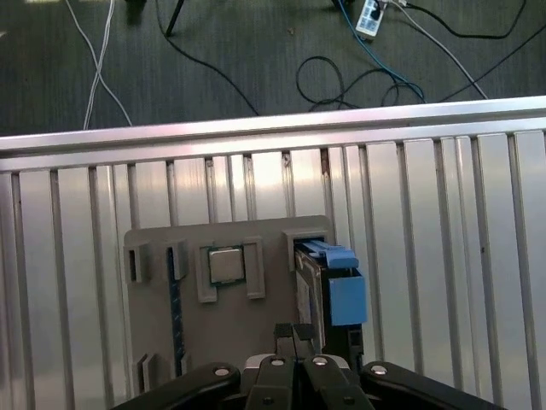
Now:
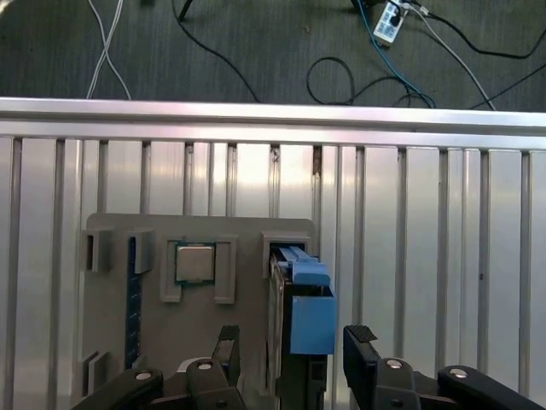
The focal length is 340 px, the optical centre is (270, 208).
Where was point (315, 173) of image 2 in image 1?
[324, 173]
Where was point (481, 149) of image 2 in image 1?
[470, 136]
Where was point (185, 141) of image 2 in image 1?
[204, 156]
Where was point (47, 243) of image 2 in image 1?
[90, 262]
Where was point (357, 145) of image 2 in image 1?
[358, 144]
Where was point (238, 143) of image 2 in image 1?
[252, 153]
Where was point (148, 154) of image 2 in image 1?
[171, 171]
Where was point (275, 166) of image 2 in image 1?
[287, 170]
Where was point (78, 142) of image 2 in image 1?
[107, 167]
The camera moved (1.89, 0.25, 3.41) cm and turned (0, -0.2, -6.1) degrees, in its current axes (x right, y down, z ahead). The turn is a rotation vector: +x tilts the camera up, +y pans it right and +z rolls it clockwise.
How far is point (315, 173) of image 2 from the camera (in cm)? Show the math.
Match in image 1: (324, 173)
Lens distortion: small
Without the rotation = (324, 173) rotated by (0, 0.2, 6.1) degrees = (329, 179)
Parallax in x = 329 − 315 = 14 px
Pixels from centre = 329 − 270 = 59 px
Depth = (focal length × move right − pixels from centre × move ahead) ÷ parallax = (340 × 1.89 − 59 × 3.41) ÷ 14 = (642.6 − 201.19) ÷ 14 = 441.41 ÷ 14 = 31.5 cm
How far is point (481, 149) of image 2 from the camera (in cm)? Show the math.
Match in image 1: (470, 136)
Lens distortion: small
Without the rotation = (470, 136) rotated by (0, 0.2, 6.1) degrees = (478, 158)
Parallax in y = 158 − 149 = 9 px, too small to triangulate
Estimated depth ≈ 32.1 cm
